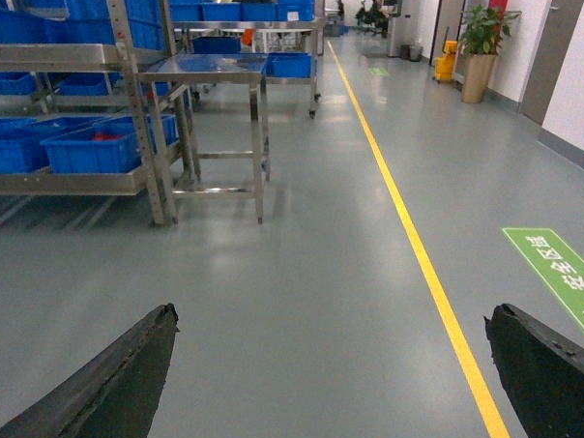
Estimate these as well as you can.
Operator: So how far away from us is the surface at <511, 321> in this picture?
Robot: Maybe 9.3 cm.
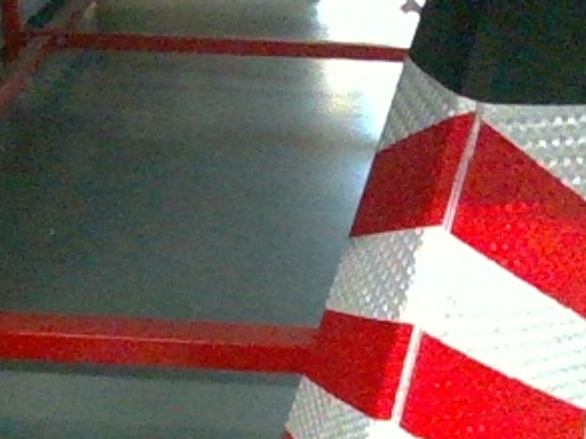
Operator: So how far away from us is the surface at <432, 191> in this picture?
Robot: Maybe 47.4 cm.
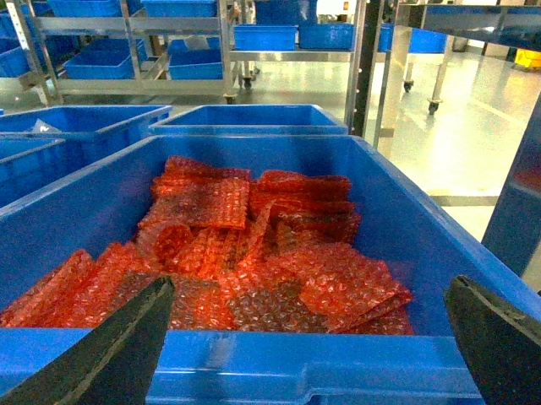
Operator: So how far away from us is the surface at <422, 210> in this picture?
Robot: Maybe 26.7 cm.
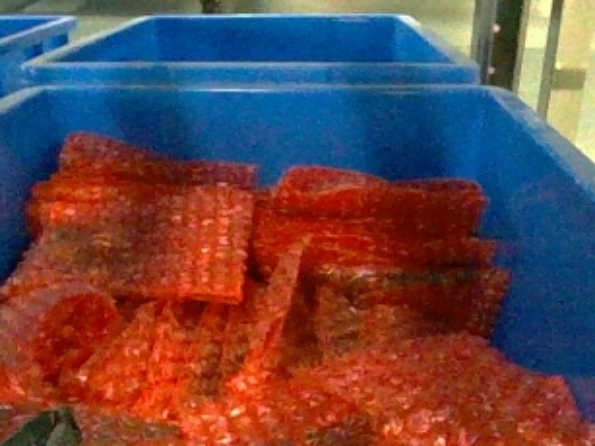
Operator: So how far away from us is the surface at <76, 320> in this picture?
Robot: Maybe 36.7 cm.
